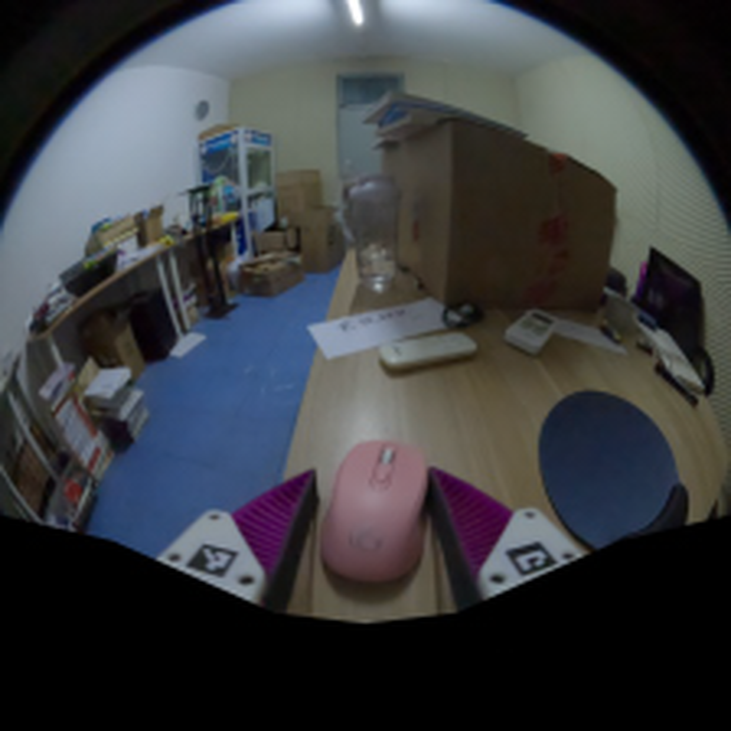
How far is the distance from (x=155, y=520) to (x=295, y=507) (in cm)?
115.2

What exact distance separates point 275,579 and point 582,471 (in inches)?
9.69

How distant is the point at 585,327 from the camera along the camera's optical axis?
40.9 cm

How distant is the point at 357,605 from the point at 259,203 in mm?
3489

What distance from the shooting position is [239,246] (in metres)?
2.763

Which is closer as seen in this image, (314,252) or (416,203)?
(416,203)

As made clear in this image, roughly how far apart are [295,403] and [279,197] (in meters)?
2.587

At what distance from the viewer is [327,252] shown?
306.6 cm

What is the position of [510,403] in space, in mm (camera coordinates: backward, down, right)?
(-266, 39, 149)

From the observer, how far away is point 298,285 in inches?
107.74

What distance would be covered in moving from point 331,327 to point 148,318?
1842mm

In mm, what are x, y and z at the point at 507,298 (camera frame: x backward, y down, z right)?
(-442, -114, 244)

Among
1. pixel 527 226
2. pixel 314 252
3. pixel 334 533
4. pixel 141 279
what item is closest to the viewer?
pixel 334 533

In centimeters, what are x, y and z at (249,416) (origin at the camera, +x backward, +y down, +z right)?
(-127.1, 24.5, -55.5)

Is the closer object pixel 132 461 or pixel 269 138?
pixel 132 461

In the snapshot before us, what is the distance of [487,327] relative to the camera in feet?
1.299

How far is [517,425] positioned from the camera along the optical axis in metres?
0.240

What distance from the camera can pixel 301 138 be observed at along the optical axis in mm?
2728

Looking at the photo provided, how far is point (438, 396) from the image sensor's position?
0.279 meters

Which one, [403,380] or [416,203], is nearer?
[403,380]

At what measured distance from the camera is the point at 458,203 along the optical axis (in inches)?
13.56

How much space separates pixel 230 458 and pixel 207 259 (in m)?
1.888

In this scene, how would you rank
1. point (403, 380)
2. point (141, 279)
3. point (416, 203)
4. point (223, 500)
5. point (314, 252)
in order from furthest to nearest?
point (314, 252), point (141, 279), point (223, 500), point (416, 203), point (403, 380)
